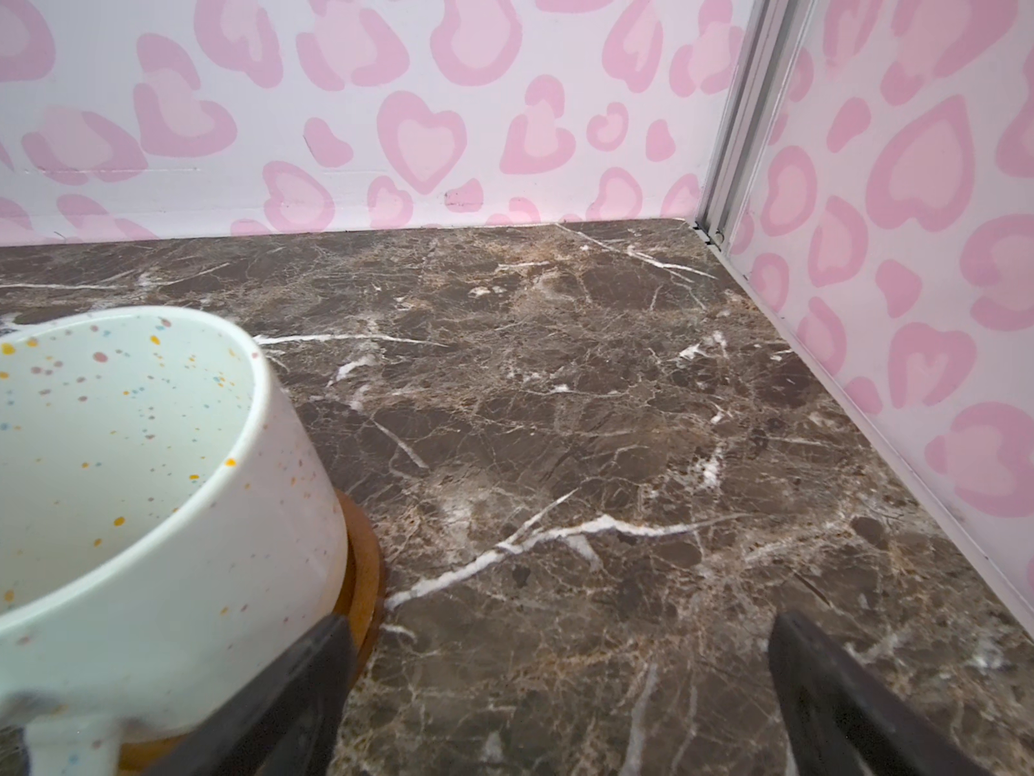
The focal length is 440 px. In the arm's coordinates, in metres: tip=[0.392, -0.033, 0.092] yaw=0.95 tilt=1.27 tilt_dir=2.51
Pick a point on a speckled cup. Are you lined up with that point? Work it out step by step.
Speckled cup: at (112, 470)
Where the gripper would land if it went straight down: (545, 727)
Offset right in the image ≈ -0.148 m
Offset up in the image ≈ 0.055 m
Image right, in the arm's axes = (cos(yaw), sin(yaw)) = (cos(0.95), sin(0.95)) = (0.582, 0.813)
Image up, in the arm's axes = (-sin(yaw), cos(yaw)) = (-0.813, 0.582)
Move = offset right × image right + offset up × image up = -0.148 × (0.582, 0.813) + 0.055 × (-0.813, 0.582) = (-0.131, -0.088) m
New position = tip + move = (0.392, -0.033) + (-0.131, -0.088) = (0.261, -0.121) m
Length of the move = √((-0.131)² + (-0.088)²) = 0.158 m
Lined up (within 0.02 m)? 0.158 ≥ 0.02, so no
